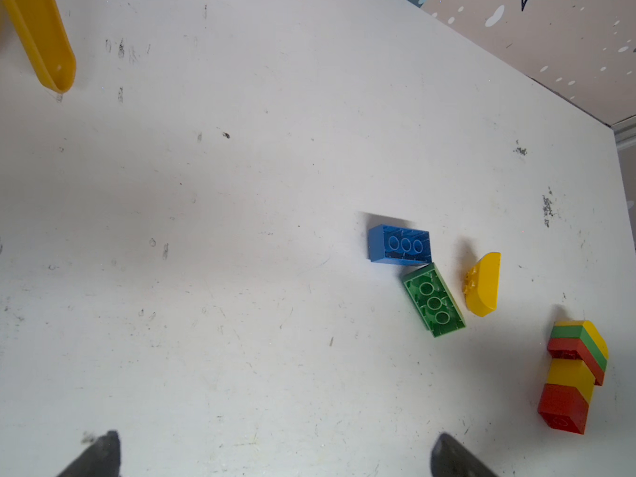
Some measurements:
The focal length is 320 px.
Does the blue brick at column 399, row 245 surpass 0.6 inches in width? Yes
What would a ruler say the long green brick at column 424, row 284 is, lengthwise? 2.7 inches
